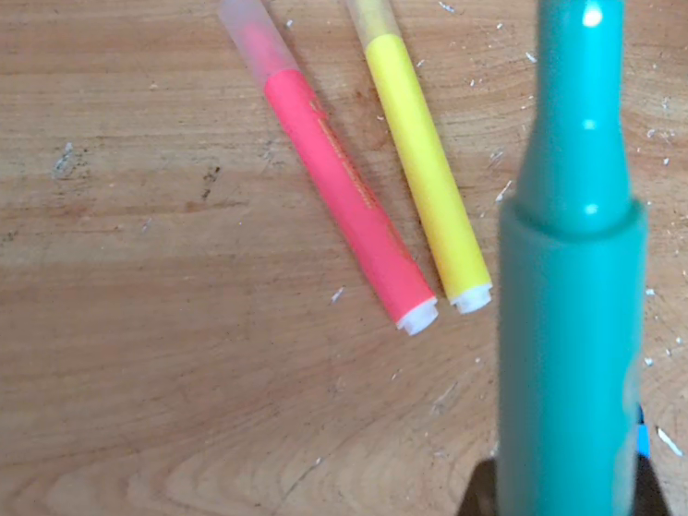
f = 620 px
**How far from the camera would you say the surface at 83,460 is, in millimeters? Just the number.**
240

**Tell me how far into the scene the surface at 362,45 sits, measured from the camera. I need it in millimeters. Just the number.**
238

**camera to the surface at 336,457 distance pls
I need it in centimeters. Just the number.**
22.5

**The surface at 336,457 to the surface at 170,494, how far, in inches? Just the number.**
1.9

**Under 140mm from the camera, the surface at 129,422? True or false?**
false

